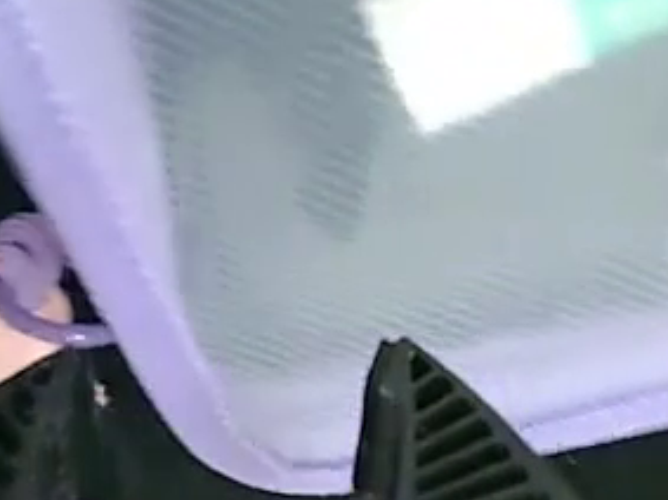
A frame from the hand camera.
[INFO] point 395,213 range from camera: 0.17m
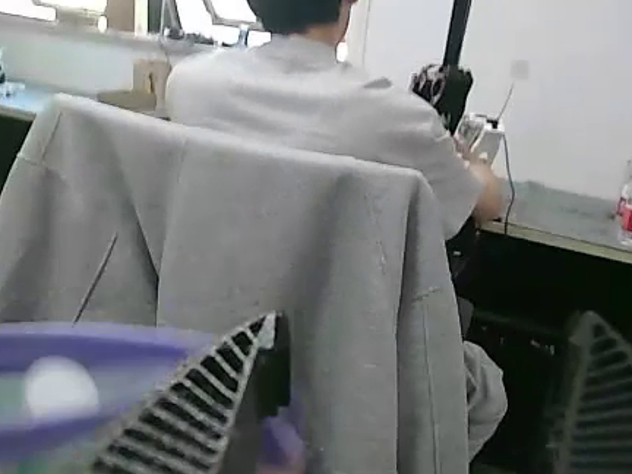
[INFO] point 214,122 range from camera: 0.86m
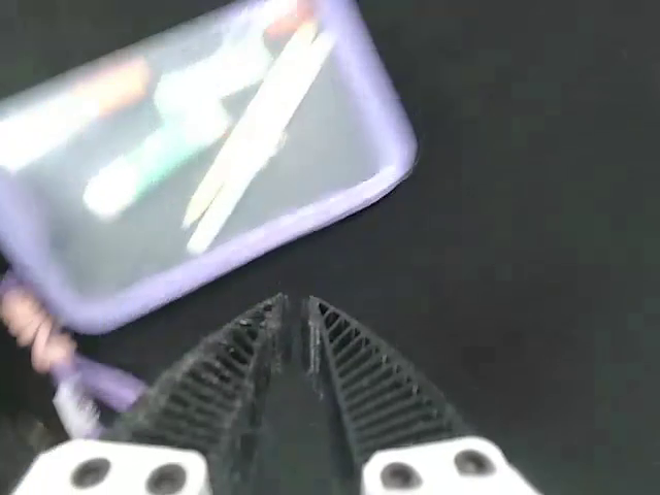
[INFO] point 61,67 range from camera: 0.25m
